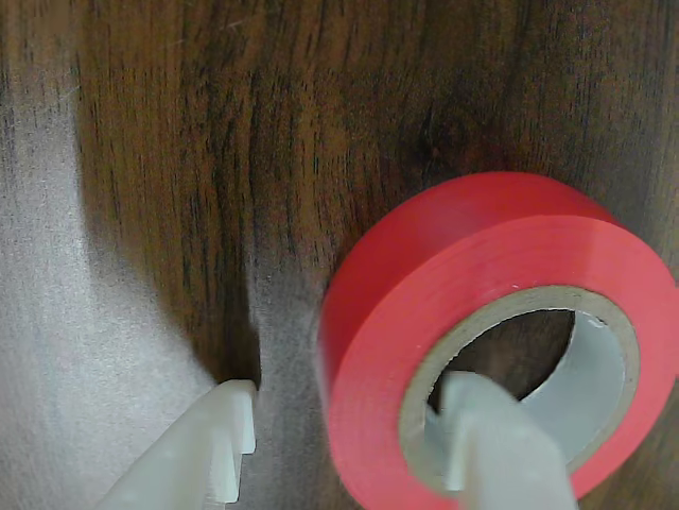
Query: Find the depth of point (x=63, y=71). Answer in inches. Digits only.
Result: 2.6
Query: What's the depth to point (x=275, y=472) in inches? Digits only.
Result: 4.5
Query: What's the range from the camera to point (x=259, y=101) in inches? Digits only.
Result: 2.9
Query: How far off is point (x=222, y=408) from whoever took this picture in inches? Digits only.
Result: 3.5
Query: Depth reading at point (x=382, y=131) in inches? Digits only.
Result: 3.1
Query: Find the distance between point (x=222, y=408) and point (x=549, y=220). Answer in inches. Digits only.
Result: 2.7
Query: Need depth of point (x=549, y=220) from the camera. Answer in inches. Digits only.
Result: 2.6
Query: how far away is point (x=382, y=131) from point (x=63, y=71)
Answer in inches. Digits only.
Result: 2.1
